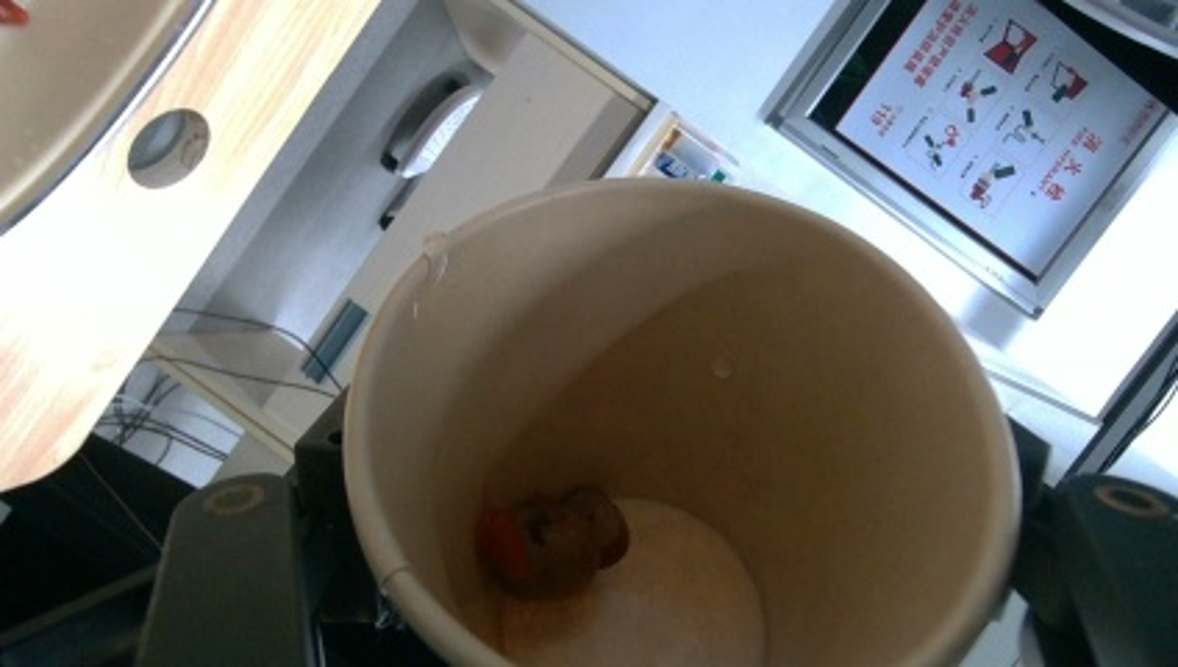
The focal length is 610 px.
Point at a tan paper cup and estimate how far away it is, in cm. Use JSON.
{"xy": [651, 340], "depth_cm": 12.2}
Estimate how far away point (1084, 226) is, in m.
1.400
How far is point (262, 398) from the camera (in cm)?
145.4
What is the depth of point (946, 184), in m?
1.410
